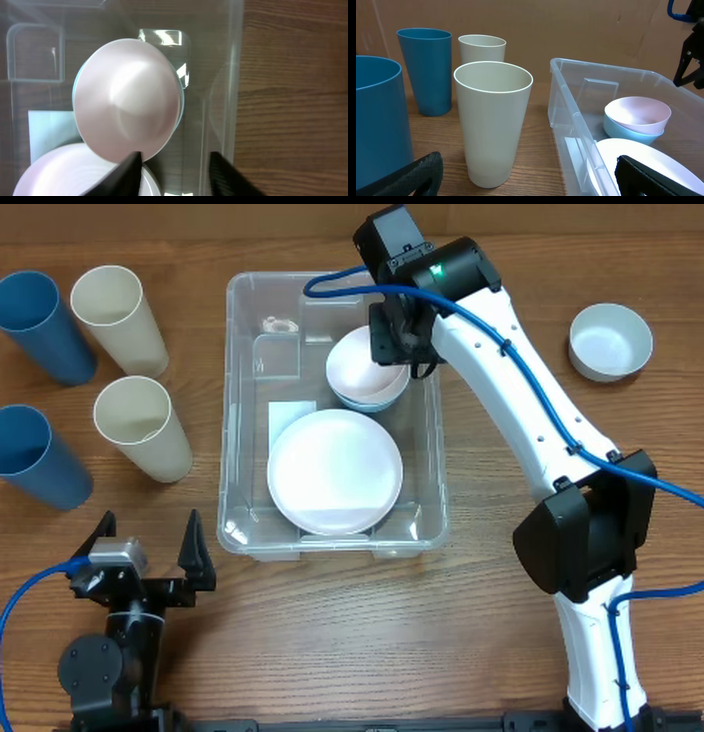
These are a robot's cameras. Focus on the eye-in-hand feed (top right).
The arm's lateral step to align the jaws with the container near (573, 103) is 5.9 centimeters to the right.
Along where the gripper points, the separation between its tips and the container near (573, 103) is 14.1 centimeters.
